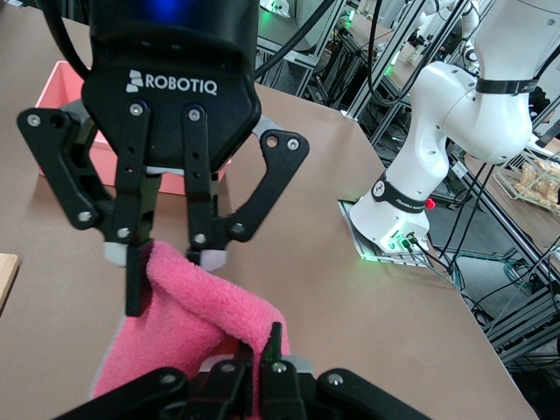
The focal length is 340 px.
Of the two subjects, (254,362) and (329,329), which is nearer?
(254,362)

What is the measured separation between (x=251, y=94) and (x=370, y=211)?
688 millimetres

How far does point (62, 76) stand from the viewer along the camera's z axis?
646 mm

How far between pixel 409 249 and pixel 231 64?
2.507 feet

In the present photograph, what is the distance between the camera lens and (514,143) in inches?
22.30

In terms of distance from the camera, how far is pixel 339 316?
63.1cm

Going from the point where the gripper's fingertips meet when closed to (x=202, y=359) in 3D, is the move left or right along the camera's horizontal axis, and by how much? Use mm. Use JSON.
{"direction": "left", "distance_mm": 25}

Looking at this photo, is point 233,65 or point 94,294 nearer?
point 233,65

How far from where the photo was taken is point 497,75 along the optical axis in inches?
21.34

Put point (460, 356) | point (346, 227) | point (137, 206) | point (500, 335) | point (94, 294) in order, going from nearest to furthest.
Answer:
point (137, 206)
point (94, 294)
point (460, 356)
point (346, 227)
point (500, 335)

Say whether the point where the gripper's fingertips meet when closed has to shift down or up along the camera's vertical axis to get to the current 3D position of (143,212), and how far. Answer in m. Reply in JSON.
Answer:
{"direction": "up", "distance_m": 0.063}

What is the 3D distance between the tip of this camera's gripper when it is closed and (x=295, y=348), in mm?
412

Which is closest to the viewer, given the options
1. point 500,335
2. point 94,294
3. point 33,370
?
point 33,370

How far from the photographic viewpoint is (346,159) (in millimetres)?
1122

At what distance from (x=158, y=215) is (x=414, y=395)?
549 millimetres

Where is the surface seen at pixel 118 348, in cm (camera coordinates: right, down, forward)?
(-7.9, 6.5, 16.1)

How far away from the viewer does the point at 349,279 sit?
0.71m

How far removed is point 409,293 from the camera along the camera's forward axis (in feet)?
2.49

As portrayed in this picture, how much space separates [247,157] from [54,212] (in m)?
0.46

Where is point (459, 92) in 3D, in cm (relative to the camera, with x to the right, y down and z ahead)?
(32.3, -22.1, 61.3)

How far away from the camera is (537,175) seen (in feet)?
5.16

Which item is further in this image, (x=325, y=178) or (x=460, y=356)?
(x=325, y=178)

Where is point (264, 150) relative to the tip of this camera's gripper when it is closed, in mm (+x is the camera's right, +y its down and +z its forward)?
(1, -95, 13)

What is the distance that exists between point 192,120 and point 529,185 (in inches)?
73.40

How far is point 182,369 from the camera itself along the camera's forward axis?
14.8 centimetres

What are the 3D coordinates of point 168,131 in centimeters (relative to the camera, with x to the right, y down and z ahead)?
(-5.8, -4.2, 17.1)

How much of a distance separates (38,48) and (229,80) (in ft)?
3.21
